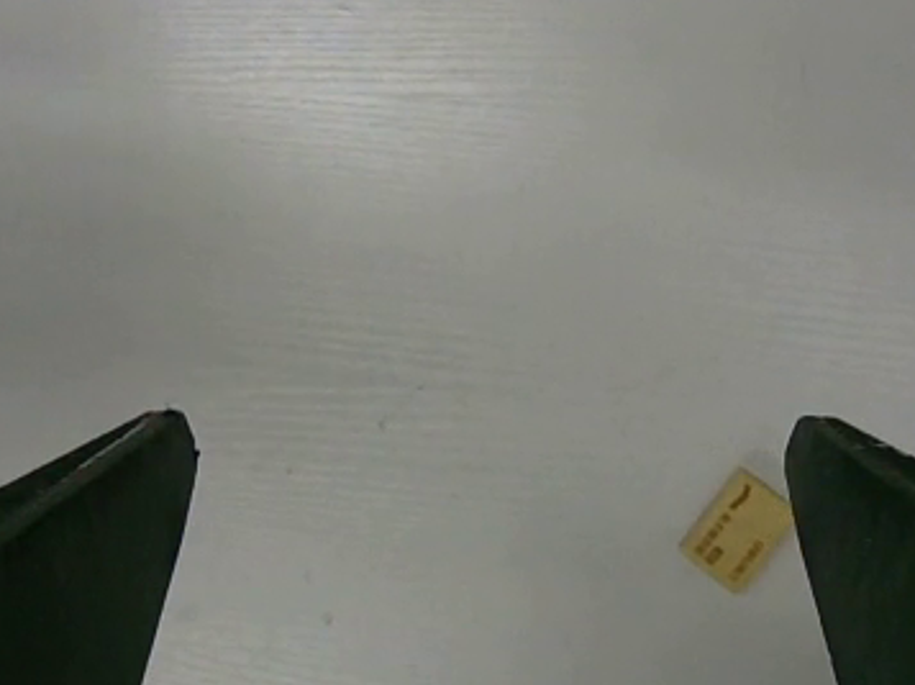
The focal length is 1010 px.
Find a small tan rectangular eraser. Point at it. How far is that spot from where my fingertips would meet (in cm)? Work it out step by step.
Where the fingertips would meet: pixel (483, 437), depth ≈ 14.9 cm
Small tan rectangular eraser: pixel (744, 519), depth ≈ 30.8 cm
Forward = object depth - fingertip depth = 30.8 - 14.9 = 15.9 cm
Right of the fingertips ≈ 8.0 cm
Down from the fingertips ≈ 4.7 cm
Total distance = sqrt(forward^2 + right^2 + down^2) = sqrt(15.9^2 + 8.0^2 + 4.7^2) = 18.4 cm
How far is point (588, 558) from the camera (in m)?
0.325
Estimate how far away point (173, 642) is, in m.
0.348
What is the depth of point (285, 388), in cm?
34.2
